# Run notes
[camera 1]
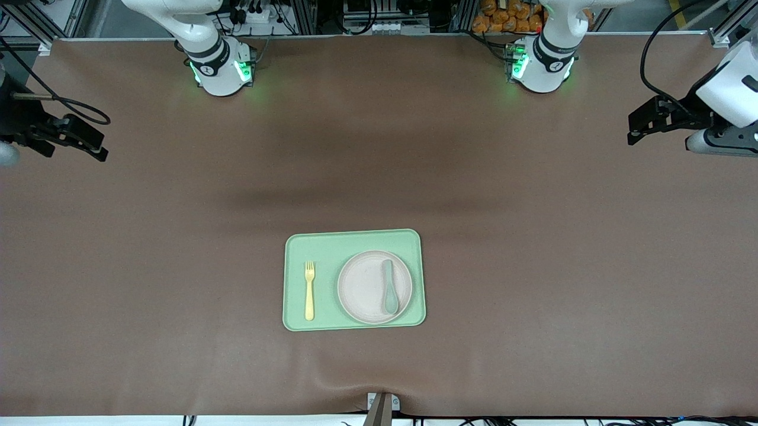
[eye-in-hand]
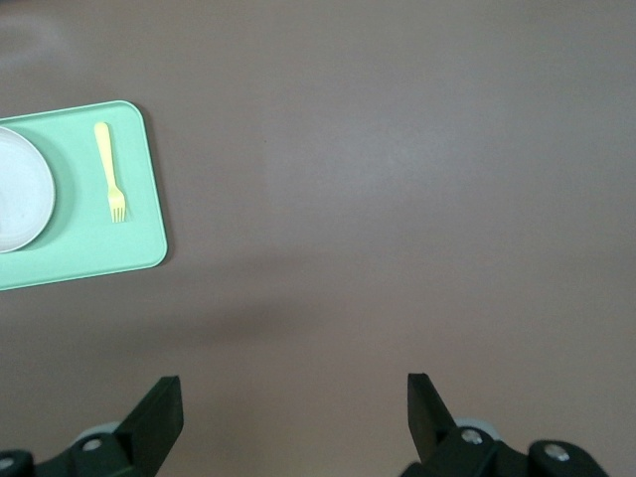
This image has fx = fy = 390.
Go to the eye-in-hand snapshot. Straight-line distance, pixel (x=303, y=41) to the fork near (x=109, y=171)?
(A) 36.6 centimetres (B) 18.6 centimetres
A
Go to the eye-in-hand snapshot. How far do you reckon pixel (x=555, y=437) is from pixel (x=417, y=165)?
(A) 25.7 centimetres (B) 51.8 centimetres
B
